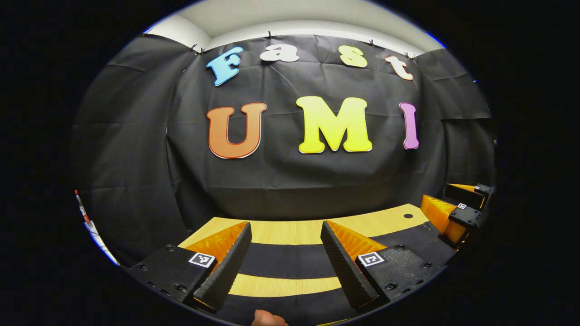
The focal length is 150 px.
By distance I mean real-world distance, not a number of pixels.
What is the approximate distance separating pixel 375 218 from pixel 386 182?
0.240 meters

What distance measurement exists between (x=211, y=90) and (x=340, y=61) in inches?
32.39

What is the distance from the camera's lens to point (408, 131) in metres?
0.602

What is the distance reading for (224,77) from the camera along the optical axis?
0.649 metres

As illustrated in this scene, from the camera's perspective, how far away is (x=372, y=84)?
0.646m

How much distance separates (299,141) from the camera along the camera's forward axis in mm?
642

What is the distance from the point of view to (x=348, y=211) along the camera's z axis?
0.661 meters

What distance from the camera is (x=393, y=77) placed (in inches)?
24.85

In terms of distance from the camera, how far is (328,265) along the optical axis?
0.276 metres

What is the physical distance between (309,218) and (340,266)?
0.620m

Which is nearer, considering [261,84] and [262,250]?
[262,250]

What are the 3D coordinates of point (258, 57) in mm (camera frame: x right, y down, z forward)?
(-203, -777, 653)

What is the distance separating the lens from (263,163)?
0.650 meters

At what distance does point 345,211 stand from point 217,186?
65.0cm

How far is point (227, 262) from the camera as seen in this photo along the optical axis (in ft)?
0.229

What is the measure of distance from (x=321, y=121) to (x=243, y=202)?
1.863 feet

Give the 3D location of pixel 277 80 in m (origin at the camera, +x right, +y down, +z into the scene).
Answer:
(-0.068, -0.515, 0.647)

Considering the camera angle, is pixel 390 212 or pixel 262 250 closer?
pixel 262 250

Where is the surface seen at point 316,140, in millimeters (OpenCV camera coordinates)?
(118, -130, 634)

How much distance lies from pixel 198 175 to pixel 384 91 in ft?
3.948

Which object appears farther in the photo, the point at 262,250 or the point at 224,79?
the point at 224,79
